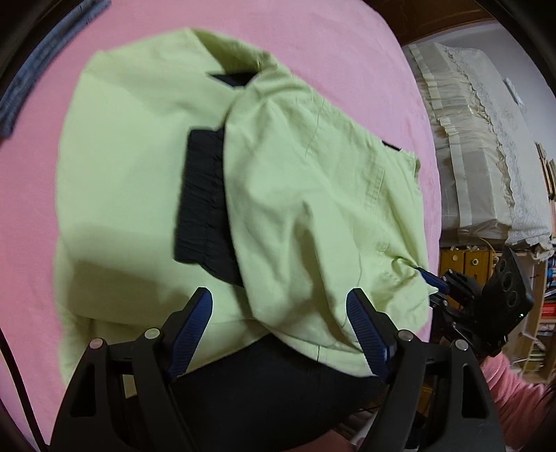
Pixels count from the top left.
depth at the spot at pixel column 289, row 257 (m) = 0.154
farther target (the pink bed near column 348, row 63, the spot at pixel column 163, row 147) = pink bed near column 348, row 63
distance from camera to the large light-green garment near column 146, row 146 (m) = 0.127
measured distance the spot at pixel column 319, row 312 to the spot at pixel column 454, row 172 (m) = 1.293
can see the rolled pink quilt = N
